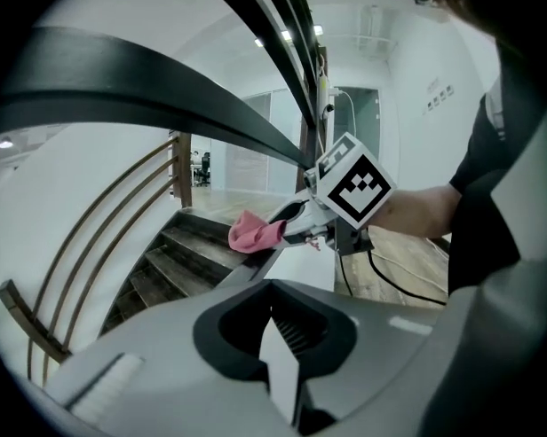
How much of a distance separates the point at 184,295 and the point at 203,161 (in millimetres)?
3853

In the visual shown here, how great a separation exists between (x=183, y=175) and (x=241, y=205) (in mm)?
687

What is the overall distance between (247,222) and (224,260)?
2.157ft

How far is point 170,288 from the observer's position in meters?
0.748

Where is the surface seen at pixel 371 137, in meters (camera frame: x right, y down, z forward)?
(1.622, -1.319, 1.723)

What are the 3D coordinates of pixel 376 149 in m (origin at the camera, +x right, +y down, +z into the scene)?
(1.689, -1.127, 1.748)

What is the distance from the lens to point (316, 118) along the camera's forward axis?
40.4 centimetres

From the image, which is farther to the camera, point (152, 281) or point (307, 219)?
point (152, 281)

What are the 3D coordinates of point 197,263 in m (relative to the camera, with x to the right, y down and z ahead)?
(-0.539, 0.326, 0.852)

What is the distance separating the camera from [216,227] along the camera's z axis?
94.5cm

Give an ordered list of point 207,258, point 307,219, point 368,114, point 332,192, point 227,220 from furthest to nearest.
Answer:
point 368,114, point 227,220, point 207,258, point 307,219, point 332,192

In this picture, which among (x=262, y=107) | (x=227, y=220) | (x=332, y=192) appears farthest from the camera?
(x=262, y=107)

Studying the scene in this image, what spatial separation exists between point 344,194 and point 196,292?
33.34 inches

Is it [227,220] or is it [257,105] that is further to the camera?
[257,105]

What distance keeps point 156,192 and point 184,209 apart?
303mm

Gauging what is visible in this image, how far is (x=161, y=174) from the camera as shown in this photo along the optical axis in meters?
0.966

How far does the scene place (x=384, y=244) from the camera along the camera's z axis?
0.756 metres

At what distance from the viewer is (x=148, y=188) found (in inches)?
34.84

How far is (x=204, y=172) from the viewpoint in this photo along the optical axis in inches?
142.02

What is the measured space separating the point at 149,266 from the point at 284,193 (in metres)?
2.311

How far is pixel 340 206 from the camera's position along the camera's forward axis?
11.7 centimetres

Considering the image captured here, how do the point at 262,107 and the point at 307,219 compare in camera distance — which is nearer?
the point at 307,219

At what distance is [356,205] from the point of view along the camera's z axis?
0.114 metres
